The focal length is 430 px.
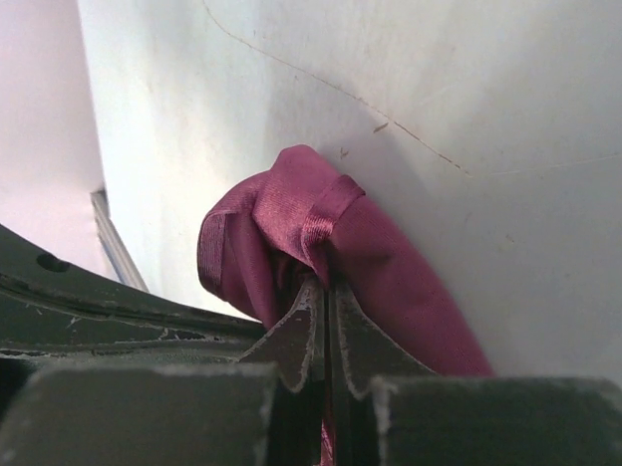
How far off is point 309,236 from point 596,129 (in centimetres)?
7.4

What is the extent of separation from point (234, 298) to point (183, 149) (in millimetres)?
144

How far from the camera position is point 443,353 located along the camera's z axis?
11.2cm

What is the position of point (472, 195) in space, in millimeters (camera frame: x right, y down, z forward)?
(40, -9, 104)

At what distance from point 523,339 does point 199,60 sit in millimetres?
186

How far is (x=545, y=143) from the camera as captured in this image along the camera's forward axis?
86mm

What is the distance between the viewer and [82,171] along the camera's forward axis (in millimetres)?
557

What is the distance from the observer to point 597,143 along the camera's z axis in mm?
78

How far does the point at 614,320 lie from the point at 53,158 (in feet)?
1.925

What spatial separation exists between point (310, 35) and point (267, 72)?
31 millimetres

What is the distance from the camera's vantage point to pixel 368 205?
122mm

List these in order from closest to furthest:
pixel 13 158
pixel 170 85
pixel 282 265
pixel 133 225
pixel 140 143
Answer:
1. pixel 282 265
2. pixel 170 85
3. pixel 140 143
4. pixel 133 225
5. pixel 13 158

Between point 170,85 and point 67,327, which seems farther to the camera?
point 170,85

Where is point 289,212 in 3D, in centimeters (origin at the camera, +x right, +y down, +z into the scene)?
(-0.6, -0.6, 12.9)

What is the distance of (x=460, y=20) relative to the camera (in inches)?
3.72

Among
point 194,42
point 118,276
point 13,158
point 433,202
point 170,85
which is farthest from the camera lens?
point 118,276

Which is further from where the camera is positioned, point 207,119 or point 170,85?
point 170,85

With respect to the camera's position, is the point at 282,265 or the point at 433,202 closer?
the point at 433,202

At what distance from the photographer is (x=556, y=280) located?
0.300 feet

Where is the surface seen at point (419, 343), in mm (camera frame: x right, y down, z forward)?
(29, 30, 115)

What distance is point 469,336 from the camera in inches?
4.45

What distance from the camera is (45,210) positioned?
56.4 centimetres

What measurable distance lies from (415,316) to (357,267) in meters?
0.021
